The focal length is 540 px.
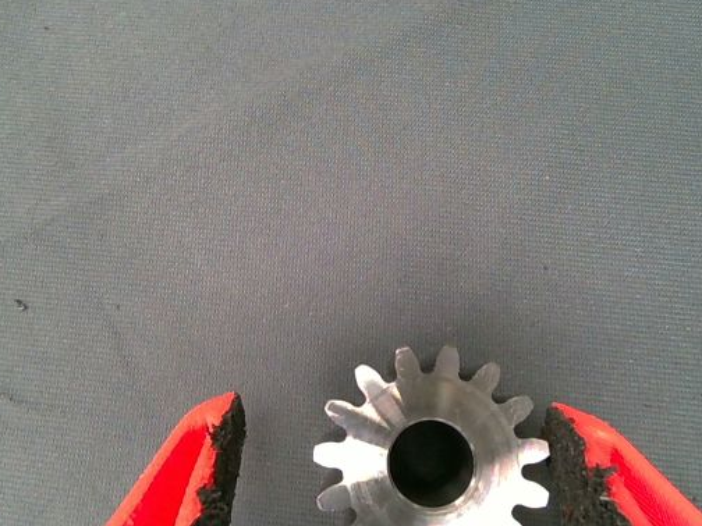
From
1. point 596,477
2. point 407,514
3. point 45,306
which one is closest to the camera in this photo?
point 596,477

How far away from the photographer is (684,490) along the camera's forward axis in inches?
4.43

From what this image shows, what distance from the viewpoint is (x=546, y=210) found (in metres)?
0.128

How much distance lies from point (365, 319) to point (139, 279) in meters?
0.053

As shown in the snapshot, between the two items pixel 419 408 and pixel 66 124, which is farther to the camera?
pixel 66 124

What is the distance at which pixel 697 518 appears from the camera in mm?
65

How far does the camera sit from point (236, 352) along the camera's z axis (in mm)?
121

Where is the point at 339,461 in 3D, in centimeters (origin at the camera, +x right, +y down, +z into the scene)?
(-0.2, 4.0, 10.8)

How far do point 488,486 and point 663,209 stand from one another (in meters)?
0.078

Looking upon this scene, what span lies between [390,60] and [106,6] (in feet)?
0.244

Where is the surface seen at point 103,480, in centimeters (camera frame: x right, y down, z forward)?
(-5.4, 4.8, 11.5)

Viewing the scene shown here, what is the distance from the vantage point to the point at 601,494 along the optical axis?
7.5 cm

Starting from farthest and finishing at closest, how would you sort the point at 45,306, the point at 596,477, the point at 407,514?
the point at 45,306
the point at 407,514
the point at 596,477

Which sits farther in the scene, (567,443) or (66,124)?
(66,124)

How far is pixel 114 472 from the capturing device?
0.379 ft

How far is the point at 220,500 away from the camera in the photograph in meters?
0.072

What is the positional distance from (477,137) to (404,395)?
0.211 feet

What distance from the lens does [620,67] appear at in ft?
0.444

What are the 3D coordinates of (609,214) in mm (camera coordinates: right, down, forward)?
(60, -11, 127)

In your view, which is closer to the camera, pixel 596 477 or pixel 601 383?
pixel 596 477

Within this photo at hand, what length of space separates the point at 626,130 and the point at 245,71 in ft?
0.307

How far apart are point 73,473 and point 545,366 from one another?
10.6 cm

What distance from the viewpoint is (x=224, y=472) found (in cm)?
8.0
